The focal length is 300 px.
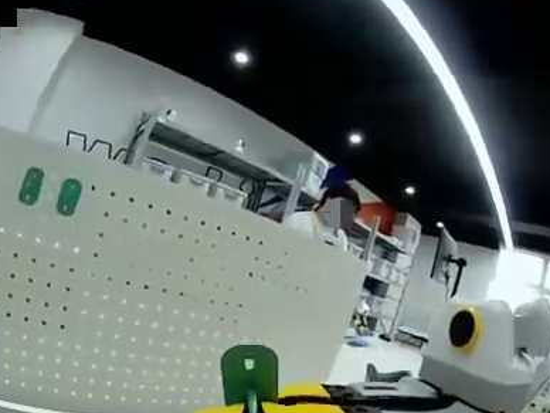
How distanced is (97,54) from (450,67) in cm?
291.9

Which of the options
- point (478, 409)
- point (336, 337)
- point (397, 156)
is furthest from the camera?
point (397, 156)

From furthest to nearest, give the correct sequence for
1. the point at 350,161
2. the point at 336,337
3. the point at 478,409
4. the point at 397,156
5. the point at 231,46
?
the point at 350,161
the point at 397,156
the point at 231,46
the point at 336,337
the point at 478,409

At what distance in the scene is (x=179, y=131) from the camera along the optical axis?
2260 millimetres

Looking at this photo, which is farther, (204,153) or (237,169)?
(237,169)

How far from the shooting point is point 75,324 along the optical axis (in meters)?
0.30

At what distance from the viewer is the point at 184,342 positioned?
39.2 cm

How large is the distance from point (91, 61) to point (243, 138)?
6.029ft

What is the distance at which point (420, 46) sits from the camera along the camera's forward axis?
1.54m

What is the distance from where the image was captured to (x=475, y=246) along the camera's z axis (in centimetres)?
491.7

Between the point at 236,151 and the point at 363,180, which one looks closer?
the point at 236,151

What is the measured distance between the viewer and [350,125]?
355.3 centimetres

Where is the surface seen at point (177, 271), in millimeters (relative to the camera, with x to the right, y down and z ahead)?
(-131, 86, 384)

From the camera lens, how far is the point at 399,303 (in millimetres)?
4571

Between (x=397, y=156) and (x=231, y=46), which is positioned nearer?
(x=231, y=46)

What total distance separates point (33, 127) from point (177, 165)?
4.844 ft

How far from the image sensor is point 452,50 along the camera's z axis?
1886mm

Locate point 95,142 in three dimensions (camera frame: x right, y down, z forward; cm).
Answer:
(-157.5, -64.6, 232.2)

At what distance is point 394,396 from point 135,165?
2.20m

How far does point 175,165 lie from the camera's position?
9.154ft

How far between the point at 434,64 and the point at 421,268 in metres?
4.26

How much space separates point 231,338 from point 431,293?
5.25 meters

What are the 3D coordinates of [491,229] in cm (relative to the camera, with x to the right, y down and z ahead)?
(418.1, 20.3, 469.1)
